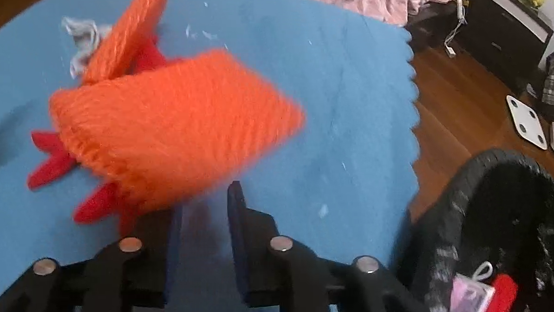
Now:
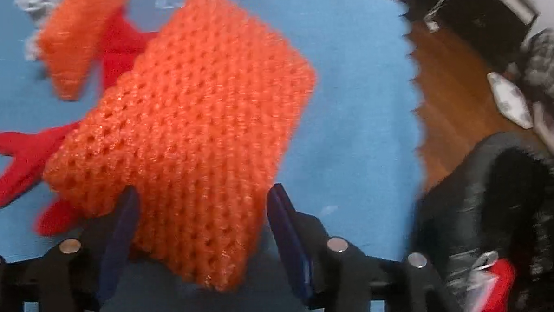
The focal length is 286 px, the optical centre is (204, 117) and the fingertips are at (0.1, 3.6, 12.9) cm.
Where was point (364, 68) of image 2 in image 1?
[365, 92]
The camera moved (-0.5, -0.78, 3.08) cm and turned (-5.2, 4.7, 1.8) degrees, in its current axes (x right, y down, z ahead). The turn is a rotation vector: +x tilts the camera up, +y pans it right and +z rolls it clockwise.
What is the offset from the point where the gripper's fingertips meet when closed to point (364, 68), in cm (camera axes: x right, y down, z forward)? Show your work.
Match in image 1: (365, 92)
Lens distortion: noticeable, but triangulation still works here
Without the rotation = (365, 92) rotated by (5.2, -4.7, -1.8) degrees = (336, 63)
Parallax in x = 336 - 364 = -28 px
Pixels from centre = 336 - 204 = 132 px
Depth = (focal length * move right - pixels from centre * move ahead) / parallax = (286 * (-0.5) - 132 * 3.08) / (-28) = (-143 - 406.56) / (-28) = -549.56 / (-28) = 19.6 cm
Right of the camera ≈ 12.5 cm
Down from the camera ≈ -3.9 cm
Offset = (right, down, depth) - fingertips = (12.5, -3.9, 19.6) - (0.1, 3.6, 12.9) = (12.4, -7.5, 6.7) cm
Is that point where the fingertips would close? no
